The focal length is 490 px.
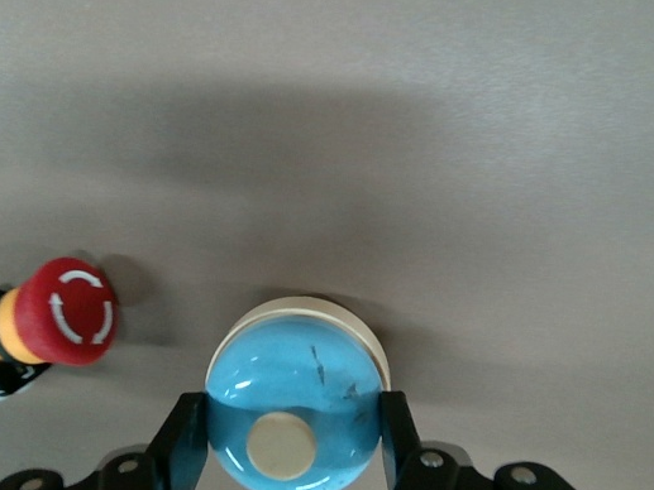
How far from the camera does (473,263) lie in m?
0.168

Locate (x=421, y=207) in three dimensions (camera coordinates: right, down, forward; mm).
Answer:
(32, -13, 165)

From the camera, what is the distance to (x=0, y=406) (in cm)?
20.4

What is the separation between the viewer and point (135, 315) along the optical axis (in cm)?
18.6

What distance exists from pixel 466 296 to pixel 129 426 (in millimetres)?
144

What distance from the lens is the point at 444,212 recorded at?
16.5 centimetres

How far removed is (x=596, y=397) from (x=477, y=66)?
12.4 cm

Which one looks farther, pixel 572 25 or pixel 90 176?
pixel 90 176

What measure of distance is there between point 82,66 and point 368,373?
140mm

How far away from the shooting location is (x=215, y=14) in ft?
0.514

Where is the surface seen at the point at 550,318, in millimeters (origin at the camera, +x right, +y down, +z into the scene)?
(78, 26, 170)

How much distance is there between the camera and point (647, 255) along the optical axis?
16.1 cm

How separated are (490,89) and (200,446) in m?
0.142

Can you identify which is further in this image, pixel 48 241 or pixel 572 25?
pixel 48 241

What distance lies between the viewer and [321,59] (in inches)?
6.18

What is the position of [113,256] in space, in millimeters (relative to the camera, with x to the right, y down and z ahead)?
(-80, 4, 182)

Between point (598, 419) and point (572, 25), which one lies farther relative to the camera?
point (598, 419)

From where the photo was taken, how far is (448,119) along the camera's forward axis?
0.157 metres

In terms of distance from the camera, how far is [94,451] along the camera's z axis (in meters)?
0.205

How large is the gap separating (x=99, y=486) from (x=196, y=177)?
10.0 centimetres

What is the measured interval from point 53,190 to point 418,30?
0.139 meters
